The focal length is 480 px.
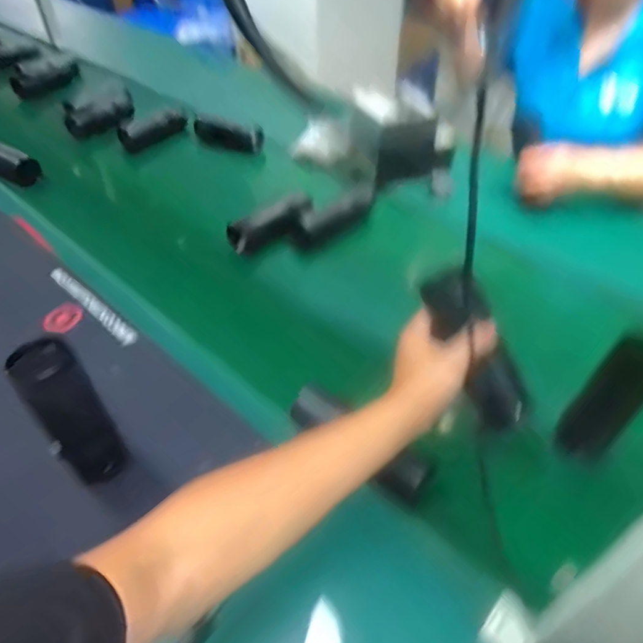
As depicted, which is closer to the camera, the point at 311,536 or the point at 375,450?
the point at 375,450

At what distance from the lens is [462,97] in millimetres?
1073

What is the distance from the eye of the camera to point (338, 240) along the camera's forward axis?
35.74 inches

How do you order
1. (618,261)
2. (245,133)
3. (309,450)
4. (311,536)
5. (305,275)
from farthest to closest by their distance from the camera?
(245,133) > (618,261) > (305,275) > (311,536) > (309,450)

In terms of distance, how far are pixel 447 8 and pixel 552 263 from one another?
1.873ft

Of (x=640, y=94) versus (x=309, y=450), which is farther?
(x=640, y=94)

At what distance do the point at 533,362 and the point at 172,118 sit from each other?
1.133m

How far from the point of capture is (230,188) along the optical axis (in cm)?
143.1

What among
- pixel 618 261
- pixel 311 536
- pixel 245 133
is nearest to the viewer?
pixel 311 536

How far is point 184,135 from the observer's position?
1264mm

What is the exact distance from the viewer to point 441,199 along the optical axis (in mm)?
1008

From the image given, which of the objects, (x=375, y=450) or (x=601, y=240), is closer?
(x=375, y=450)

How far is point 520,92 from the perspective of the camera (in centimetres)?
108.4

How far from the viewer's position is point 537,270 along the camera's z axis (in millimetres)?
1033

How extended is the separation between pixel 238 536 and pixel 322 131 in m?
1.019

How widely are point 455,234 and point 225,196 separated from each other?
743 millimetres

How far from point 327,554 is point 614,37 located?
1.076 metres

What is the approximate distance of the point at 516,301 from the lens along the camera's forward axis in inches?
42.09

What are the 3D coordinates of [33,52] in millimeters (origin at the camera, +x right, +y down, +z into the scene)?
(-1183, -1107, 2006)

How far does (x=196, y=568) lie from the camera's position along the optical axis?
1.054 ft

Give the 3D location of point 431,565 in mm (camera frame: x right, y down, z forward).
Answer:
(112, 247, 492)

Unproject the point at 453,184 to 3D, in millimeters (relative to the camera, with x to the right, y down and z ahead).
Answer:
(280, -290, 1010)

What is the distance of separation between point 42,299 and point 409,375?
2.677ft
